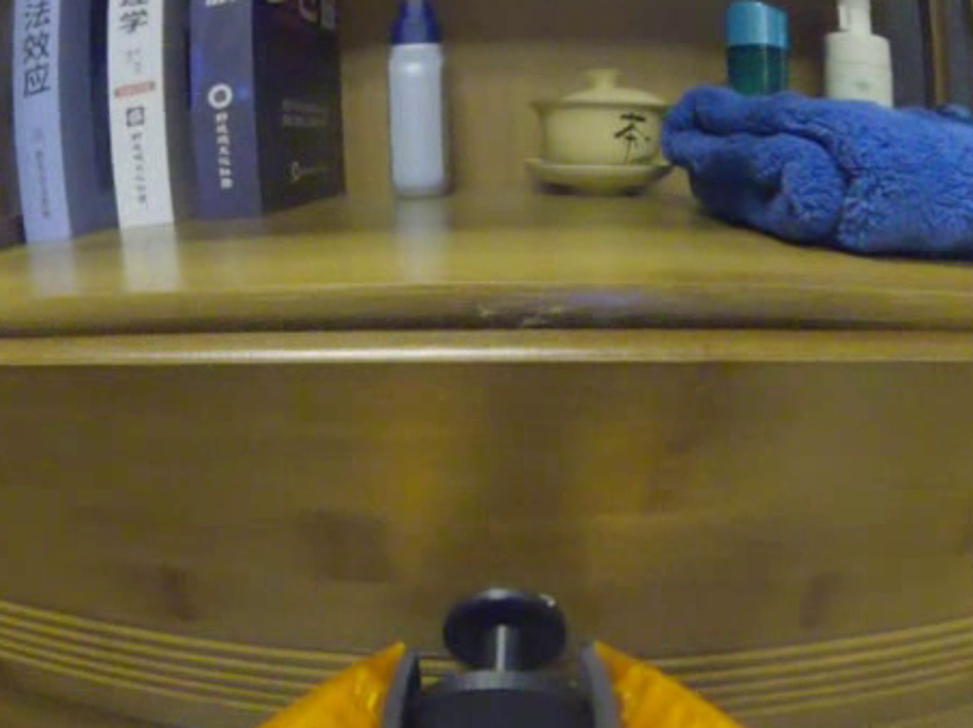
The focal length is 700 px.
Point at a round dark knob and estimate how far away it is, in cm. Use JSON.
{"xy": [503, 630], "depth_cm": 13.9}
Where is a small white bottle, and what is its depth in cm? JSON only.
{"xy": [417, 129], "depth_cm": 36.7}
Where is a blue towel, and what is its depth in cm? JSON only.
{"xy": [838, 172], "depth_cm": 17.5}
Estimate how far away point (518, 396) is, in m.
0.128
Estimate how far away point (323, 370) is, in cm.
12.7
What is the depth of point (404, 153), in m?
0.372
